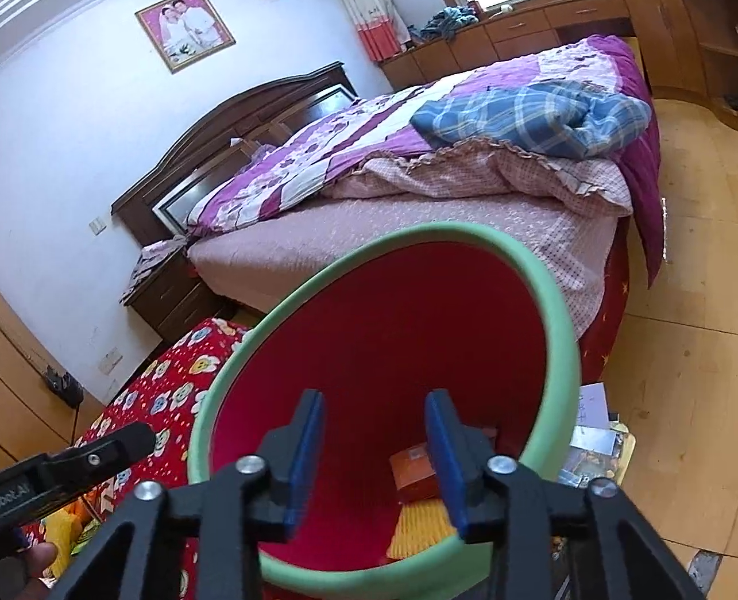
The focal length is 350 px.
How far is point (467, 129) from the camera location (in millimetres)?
473

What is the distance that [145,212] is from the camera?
1803 millimetres

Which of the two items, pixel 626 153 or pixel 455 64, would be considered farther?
pixel 455 64

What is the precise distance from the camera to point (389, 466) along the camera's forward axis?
1.133 ft

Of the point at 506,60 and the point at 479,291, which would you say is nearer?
the point at 479,291

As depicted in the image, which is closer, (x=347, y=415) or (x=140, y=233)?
(x=347, y=415)

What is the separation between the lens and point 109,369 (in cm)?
174.4

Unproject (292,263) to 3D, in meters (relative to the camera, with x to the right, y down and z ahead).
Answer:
(-0.184, -0.088, 0.837)

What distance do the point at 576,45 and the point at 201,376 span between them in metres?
1.902

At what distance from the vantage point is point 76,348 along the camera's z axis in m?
1.591

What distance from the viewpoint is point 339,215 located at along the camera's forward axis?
818 mm

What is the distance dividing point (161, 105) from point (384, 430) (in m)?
2.428

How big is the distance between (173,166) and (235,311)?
102.4 cm

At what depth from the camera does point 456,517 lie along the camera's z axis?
6.9 centimetres

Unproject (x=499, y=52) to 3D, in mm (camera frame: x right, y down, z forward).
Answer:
(986, -1895, 2067)

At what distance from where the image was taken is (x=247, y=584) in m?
0.044

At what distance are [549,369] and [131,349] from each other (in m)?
2.335
